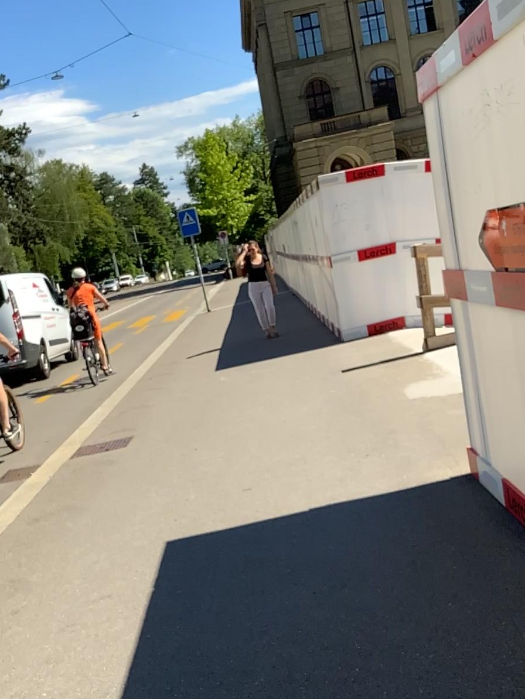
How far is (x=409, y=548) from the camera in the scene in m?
4.17

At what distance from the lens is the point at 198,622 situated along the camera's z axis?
374 centimetres

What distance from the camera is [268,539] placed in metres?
4.66

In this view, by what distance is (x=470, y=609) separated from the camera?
3.40 metres

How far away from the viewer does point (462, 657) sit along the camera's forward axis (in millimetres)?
3027
